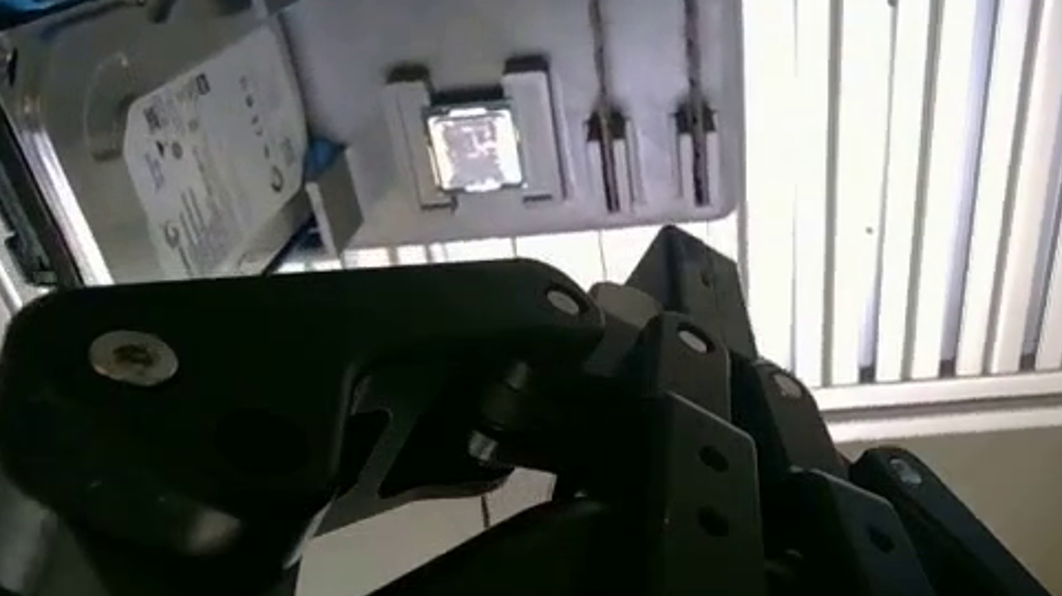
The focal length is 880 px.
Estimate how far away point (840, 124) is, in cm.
36.6
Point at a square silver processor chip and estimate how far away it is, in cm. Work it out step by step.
Pixel: (473, 140)
Edge pixels: (430, 153), (518, 142)
Size in pixels = √((518 − 430)² + (153 − 142)²) = 89 px
True size ≈ 3.6 cm
Depth = focal length × true size ÷ size in pixels = 880 × 3.6 ÷ 89 = 35.6 cm
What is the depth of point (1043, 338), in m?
0.42
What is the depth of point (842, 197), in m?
0.38
